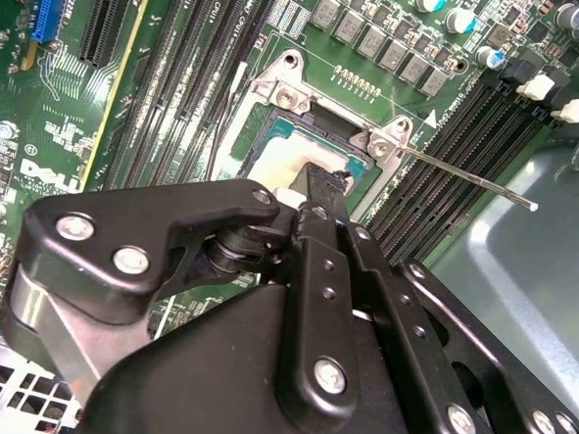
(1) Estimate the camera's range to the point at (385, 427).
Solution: approx. 6.7 centimeters
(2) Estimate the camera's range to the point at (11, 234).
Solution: approx. 19.1 centimeters
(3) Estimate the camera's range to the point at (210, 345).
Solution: approx. 6.4 centimeters
